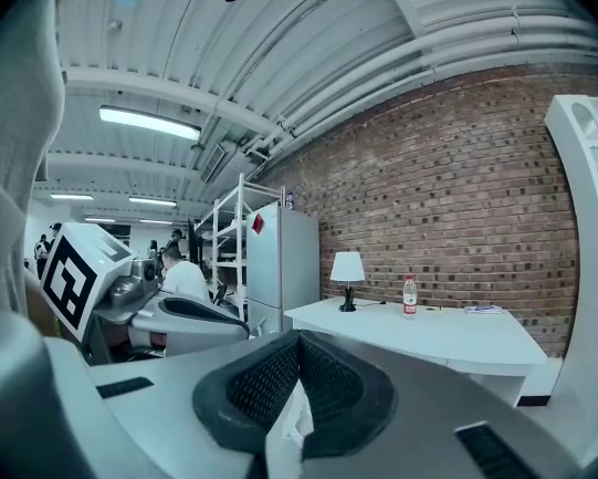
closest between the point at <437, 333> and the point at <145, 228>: the point at <437, 333>
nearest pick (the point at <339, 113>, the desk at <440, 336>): the desk at <440, 336>
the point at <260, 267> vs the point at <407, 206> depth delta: 0.31 metres
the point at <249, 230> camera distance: 1.59 metres
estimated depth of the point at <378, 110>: 1.30 metres
